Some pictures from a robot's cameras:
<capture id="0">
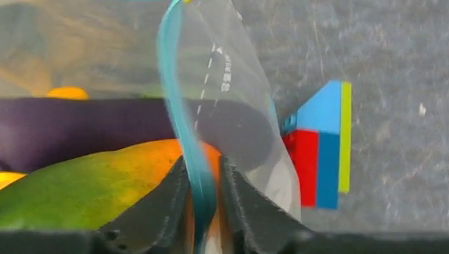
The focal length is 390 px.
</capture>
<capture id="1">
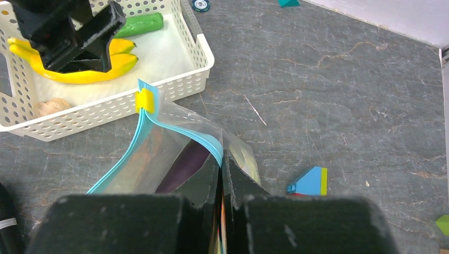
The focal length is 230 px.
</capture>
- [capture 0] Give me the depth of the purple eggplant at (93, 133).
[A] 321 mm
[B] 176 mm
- B
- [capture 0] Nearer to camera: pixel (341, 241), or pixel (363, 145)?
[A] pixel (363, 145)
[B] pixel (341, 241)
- B
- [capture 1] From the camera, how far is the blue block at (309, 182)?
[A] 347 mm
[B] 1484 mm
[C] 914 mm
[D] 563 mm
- A
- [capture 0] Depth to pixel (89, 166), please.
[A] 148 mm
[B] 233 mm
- A
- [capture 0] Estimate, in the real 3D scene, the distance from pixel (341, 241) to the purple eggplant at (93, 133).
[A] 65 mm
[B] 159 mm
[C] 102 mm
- B
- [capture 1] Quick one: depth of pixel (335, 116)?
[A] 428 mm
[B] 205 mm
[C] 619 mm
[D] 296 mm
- A
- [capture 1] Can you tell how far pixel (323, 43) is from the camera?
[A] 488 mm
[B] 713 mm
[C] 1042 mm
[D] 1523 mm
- A
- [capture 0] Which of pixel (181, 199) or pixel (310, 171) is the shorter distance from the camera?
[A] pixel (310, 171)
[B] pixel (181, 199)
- B
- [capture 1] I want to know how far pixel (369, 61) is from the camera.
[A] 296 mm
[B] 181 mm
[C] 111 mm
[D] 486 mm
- D
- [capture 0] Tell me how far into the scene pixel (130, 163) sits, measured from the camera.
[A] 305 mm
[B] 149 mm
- B
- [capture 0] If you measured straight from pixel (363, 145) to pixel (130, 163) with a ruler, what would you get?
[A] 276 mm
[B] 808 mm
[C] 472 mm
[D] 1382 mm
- A
